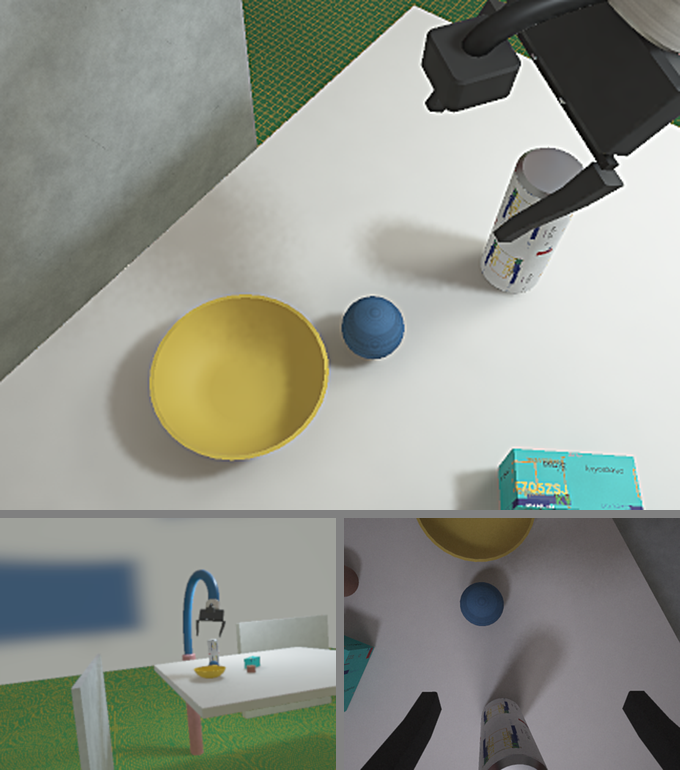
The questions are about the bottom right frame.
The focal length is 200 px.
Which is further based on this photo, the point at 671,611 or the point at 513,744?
the point at 671,611

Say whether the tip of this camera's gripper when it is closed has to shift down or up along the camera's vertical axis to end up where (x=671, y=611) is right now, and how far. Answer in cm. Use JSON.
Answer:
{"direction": "up", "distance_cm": 13.3}

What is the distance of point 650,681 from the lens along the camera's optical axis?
29.6 cm

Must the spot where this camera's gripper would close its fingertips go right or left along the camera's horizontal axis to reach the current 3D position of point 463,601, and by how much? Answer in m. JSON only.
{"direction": "left", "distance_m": 0.063}

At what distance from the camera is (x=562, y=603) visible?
0.273m

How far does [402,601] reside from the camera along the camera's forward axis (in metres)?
0.248

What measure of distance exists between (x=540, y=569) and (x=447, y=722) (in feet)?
0.759

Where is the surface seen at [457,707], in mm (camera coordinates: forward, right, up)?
(263, -70, -82)

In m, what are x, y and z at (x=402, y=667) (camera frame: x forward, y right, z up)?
(0.252, -0.134, -0.029)

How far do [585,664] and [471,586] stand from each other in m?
0.182

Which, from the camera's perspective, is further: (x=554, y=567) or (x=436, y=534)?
(x=554, y=567)

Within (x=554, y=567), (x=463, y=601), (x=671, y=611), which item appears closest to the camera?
(x=463, y=601)

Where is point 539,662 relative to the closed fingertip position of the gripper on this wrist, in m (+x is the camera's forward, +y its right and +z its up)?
(0.163, 0.026, 0.005)

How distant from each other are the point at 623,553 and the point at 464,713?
0.991 feet

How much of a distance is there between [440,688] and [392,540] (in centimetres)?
18.7

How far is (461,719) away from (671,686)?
30.4 centimetres

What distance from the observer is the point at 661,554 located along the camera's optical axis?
0.568 meters

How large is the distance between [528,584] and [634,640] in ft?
0.558

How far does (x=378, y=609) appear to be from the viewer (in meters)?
0.245

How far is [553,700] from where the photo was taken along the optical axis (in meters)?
0.279

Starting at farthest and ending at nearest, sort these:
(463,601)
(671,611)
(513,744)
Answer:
1. (671,611)
2. (463,601)
3. (513,744)

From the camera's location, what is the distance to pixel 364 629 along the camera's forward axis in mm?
244

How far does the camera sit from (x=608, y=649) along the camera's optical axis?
28.5 centimetres

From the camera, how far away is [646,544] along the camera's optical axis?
0.591 m

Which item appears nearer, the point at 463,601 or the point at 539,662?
the point at 463,601

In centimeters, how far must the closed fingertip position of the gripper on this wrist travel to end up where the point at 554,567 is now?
21.1

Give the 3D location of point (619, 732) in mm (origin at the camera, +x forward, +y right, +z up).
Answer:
(294, 155, -127)
